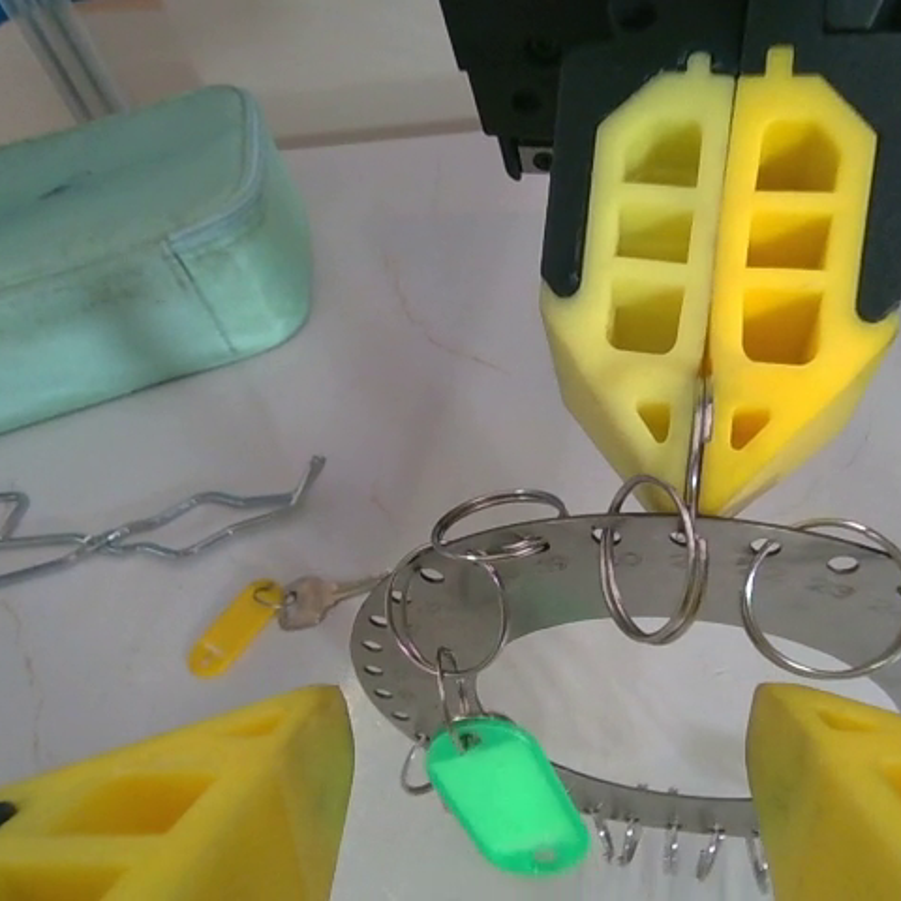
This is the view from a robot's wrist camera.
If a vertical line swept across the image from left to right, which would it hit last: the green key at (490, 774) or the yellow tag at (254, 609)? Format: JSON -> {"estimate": "the green key"}
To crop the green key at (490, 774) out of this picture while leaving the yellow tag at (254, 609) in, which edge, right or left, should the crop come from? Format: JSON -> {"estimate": "right"}
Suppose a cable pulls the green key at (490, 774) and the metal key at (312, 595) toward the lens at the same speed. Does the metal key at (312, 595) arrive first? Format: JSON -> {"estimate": "no"}
